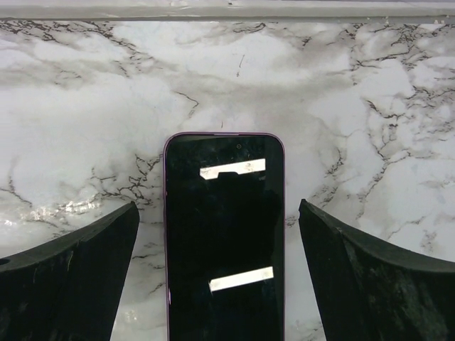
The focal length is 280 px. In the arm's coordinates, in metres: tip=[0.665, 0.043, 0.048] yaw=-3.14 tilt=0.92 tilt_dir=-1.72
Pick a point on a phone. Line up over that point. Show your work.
Phone: pixel (225, 177)
Spot straight below the gripper: (214, 207)
Gap right in the image ≈ 0.006 m
Gap up in the image ≈ 0.017 m
Image right, in the arm's axes = (cos(yaw), sin(yaw)) = (cos(-3.14), sin(-3.14)) = (-1.000, -0.002)
Image up, in the arm's axes = (-sin(yaw), cos(yaw)) = (0.002, -1.000)
Move = gap right × image right + gap up × image up = 0.006 × (-1.000, -0.002) + 0.017 × (0.002, -1.000) = (-0.006, -0.017) m
New position = tip + move = (0.665, 0.043) + (-0.006, -0.017) = (0.659, 0.026) m
Length of the move = √((-0.006)² + (-0.017)²) = 0.018 m
Lined up before moving (within 0.02 m)? 0.018 < 0.02, so yes
